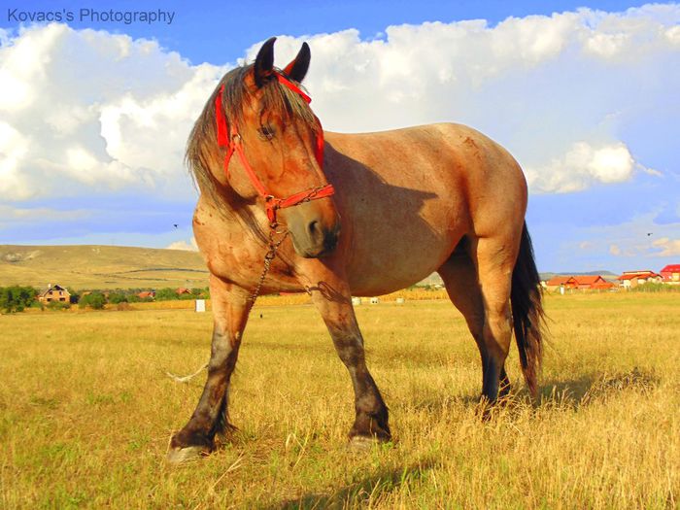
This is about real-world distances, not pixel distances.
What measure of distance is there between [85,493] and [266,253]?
1.95 metres

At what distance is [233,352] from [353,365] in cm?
106

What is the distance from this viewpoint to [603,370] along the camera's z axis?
30.2ft

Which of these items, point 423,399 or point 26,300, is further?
point 26,300

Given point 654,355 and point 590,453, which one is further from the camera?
point 654,355

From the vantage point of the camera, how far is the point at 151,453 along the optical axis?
479cm

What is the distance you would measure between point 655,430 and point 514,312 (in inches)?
97.5

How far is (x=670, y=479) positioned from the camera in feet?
11.6

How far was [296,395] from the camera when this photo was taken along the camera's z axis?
23.2ft

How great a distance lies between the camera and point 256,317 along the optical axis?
33500 millimetres

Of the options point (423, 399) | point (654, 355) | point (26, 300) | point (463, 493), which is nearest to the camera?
point (463, 493)

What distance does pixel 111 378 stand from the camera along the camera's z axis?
9289 millimetres

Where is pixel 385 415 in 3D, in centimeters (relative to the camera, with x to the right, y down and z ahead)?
(34, 121, 472)

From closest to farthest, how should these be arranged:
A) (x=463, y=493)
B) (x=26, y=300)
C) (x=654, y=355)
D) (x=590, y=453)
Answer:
(x=463, y=493) < (x=590, y=453) < (x=654, y=355) < (x=26, y=300)

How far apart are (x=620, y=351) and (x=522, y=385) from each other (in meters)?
5.33

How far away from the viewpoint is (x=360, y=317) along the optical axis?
102 ft

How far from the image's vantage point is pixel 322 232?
396 centimetres

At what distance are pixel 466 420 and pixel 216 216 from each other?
2.58 m

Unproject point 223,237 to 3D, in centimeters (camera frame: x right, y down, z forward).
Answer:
(-88, -13, 475)

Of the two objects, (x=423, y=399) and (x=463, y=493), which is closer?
(x=463, y=493)

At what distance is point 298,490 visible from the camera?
376 cm

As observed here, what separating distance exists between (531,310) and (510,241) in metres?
1.10

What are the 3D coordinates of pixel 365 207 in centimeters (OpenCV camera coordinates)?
(21, -39, 509)
